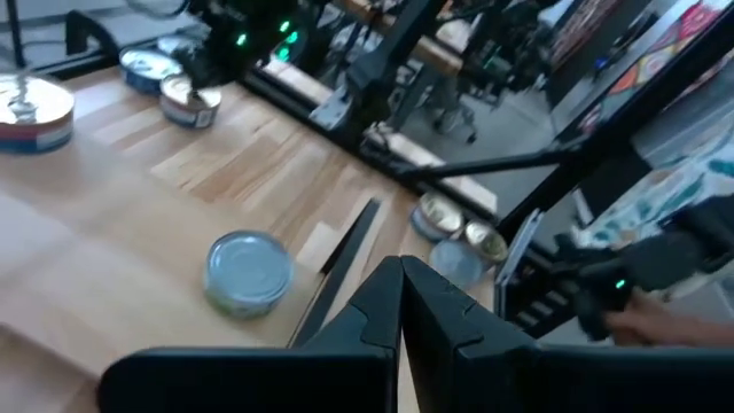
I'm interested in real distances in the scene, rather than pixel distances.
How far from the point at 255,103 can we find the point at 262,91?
0.114 feet

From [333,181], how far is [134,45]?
0.393 m

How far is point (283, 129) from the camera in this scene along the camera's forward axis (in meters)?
0.680

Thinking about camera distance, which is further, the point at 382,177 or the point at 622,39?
the point at 622,39

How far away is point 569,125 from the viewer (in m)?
4.154

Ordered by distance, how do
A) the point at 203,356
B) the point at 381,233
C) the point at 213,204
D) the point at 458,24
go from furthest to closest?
1. the point at 458,24
2. the point at 381,233
3. the point at 213,204
4. the point at 203,356

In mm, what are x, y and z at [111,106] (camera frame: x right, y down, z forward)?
(-369, -149, 527)

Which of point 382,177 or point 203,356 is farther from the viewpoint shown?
point 382,177

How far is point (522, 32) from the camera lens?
68.81 inches

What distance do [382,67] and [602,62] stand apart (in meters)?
4.746

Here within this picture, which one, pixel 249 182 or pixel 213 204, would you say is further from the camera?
pixel 249 182

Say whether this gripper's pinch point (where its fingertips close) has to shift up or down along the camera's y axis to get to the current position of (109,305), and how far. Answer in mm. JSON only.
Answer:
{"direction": "down", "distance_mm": 63}

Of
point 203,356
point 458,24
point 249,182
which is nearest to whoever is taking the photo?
point 203,356

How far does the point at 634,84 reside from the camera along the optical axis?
3466mm

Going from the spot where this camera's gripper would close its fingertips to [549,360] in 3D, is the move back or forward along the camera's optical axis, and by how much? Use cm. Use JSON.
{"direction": "back", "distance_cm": 7.4}

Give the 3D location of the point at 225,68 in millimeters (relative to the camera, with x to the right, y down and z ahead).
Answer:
(-194, -191, 499)

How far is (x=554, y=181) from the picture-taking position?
63.1 centimetres

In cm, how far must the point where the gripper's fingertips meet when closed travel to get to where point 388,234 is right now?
50.5

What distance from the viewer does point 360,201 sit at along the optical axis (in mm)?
641

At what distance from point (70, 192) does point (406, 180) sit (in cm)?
51.6

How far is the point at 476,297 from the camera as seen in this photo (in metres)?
0.607

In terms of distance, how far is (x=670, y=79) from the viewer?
1.669 feet

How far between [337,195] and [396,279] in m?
0.542

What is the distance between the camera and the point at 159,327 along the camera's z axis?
1.052 ft

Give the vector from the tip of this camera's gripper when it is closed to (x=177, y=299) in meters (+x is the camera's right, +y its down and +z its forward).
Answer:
(-0.188, 0.065, 0.233)

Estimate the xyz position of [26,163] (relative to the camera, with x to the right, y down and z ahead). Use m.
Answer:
(-0.338, -0.046, 0.364)

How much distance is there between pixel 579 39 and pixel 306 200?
16.480 ft
